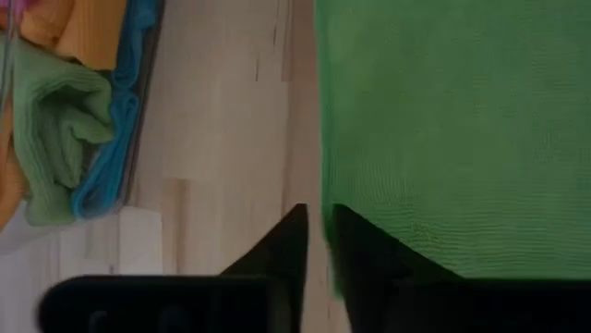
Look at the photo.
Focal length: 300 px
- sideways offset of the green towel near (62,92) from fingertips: Left: 5.8 inches.
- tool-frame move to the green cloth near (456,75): Right: 2.4 inches, then up: 1.9 inches, then forward: 1.8 inches.
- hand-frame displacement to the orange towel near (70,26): Left: 5.2 inches, then up: 2.9 inches, then forward: 3.1 inches.
